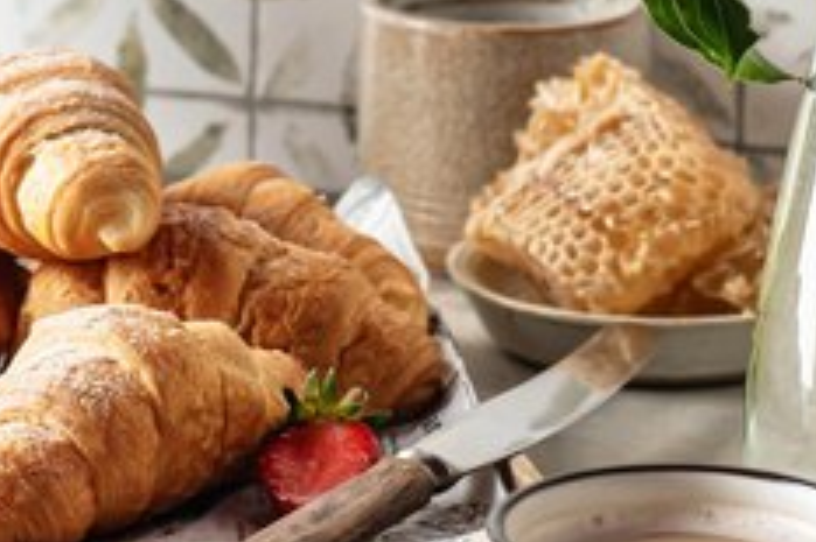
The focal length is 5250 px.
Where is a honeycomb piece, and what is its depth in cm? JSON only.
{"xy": [614, 197], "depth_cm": 144.9}
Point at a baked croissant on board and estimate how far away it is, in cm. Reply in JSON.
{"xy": [260, 302], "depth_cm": 138.3}
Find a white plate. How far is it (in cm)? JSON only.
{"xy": [572, 326], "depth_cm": 144.0}
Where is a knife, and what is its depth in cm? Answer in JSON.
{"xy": [408, 480], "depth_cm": 125.4}
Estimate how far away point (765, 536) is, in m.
1.172
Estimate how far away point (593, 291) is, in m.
1.445
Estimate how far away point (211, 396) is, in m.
1.309
